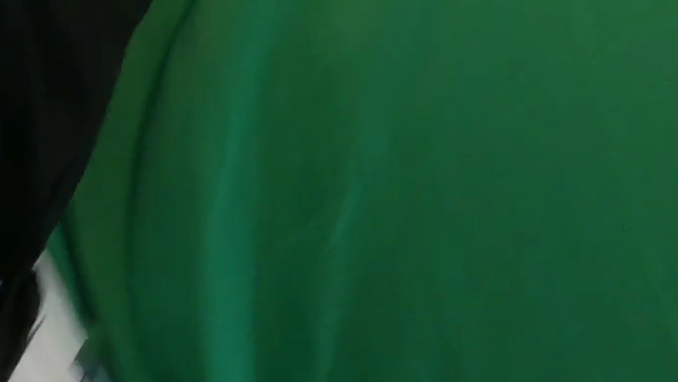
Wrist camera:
**distance from camera to the spot at <180, 117>, in inches? No need to be exact.**
Around 23 inches.

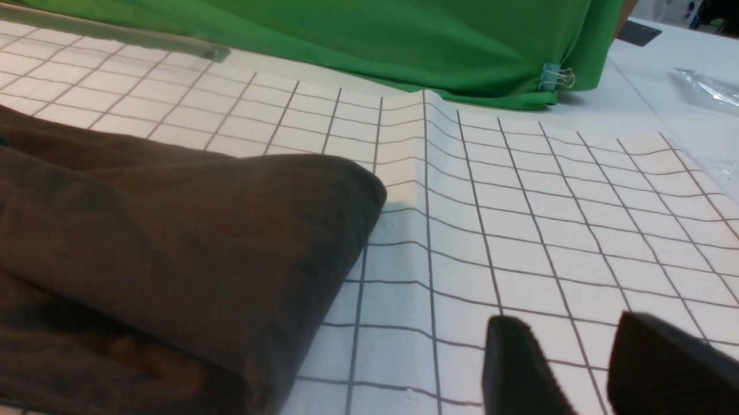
**distance from camera to the blue binder clip at pixel <553, 76>, in inches? No need to be exact.**
Around 25 inches.

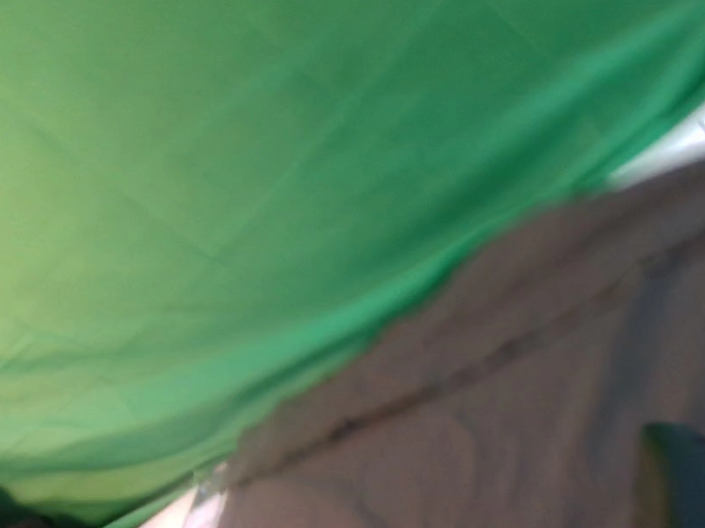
**distance from camera to the spot at <555, 346>, in inches? No need to be exact.**
Around 20 inches.

